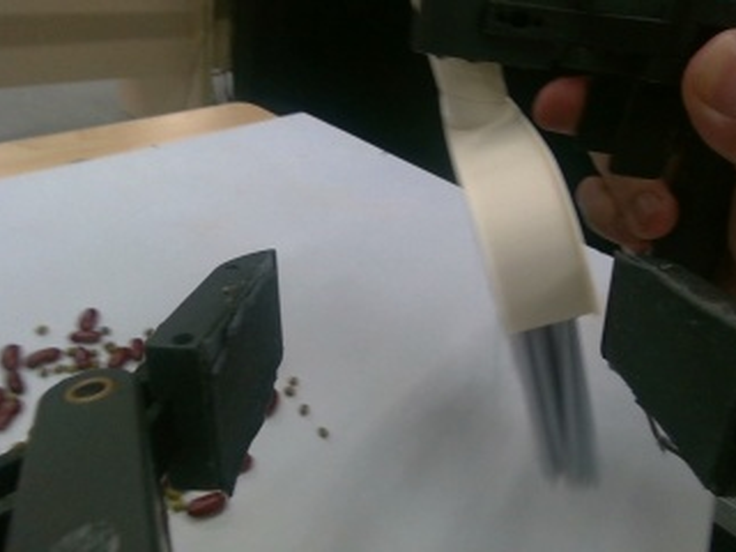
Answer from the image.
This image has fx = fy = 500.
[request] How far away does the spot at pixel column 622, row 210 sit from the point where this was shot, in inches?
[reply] 6.9 in
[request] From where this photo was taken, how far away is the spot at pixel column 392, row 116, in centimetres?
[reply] 105.2 cm
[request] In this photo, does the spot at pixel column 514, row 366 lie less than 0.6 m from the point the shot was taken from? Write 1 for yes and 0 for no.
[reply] 1
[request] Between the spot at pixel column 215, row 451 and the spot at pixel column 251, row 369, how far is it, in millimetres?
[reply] 15 mm
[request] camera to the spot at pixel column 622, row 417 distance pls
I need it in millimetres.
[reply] 288 mm
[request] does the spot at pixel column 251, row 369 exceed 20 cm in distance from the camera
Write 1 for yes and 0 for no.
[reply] 0
